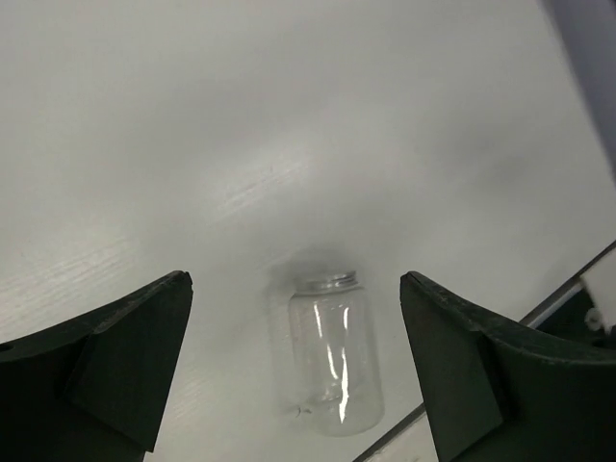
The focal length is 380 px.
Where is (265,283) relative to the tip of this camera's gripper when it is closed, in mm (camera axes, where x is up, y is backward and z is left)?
(-27, -194, 36)

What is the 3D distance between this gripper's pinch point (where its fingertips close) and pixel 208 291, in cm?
19.7

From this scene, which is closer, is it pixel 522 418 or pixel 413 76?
pixel 522 418

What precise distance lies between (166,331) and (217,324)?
20.7cm

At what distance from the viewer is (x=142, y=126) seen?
31.6cm

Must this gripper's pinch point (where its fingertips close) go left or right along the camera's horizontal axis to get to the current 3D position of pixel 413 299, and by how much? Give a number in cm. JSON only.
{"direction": "right", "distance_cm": 4.2}

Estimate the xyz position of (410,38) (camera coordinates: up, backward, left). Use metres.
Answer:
(0.223, -0.422, -0.113)

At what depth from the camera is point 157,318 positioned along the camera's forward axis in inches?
4.66

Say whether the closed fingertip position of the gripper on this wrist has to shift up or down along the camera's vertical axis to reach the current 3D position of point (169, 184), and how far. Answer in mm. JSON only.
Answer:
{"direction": "up", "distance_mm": 61}

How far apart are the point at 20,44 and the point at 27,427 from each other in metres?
0.336

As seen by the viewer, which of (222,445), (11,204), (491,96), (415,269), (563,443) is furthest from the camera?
(491,96)

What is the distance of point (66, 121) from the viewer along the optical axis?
29.6 cm

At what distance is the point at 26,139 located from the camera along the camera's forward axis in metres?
0.286

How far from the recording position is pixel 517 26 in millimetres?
483

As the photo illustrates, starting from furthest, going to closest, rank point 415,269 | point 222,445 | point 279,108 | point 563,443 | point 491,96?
point 491,96 > point 415,269 > point 279,108 > point 222,445 > point 563,443

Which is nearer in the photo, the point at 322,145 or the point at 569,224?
the point at 322,145

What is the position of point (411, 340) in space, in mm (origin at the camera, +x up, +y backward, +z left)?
(-38, -137, -37)

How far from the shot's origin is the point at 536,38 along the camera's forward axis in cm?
49.3

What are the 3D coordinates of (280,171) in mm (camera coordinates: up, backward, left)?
(61, -357, 29)

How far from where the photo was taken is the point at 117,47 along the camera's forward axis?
313mm

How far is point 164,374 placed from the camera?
124mm

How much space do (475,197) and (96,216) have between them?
391 mm

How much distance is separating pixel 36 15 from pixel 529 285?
56.2 centimetres

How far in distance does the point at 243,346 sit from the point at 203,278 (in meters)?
0.069

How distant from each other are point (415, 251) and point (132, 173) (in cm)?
28.4

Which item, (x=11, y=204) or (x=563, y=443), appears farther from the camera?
(x=11, y=204)

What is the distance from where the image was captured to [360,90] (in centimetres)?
39.4
